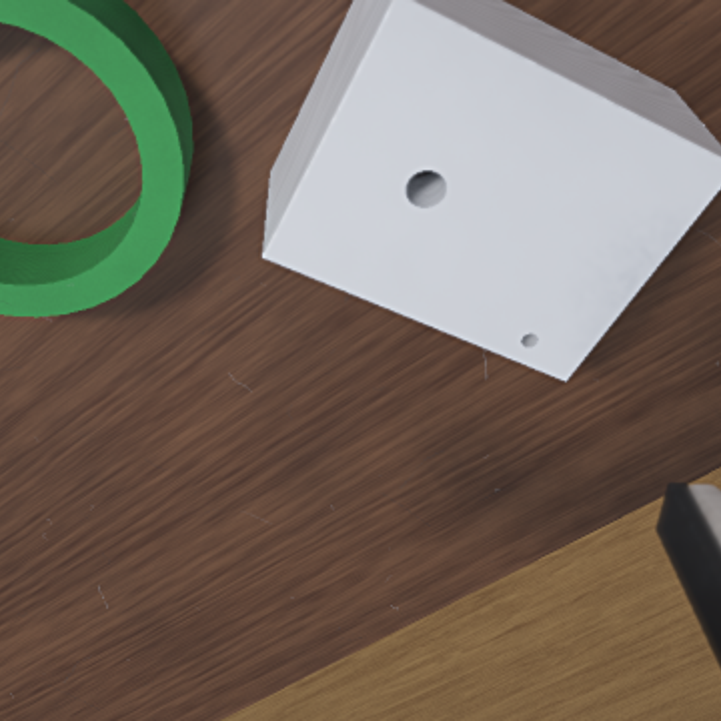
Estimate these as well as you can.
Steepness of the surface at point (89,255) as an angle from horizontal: 90 degrees
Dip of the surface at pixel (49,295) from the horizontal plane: 1 degree
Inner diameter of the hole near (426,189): 10 millimeters
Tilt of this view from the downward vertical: 36 degrees
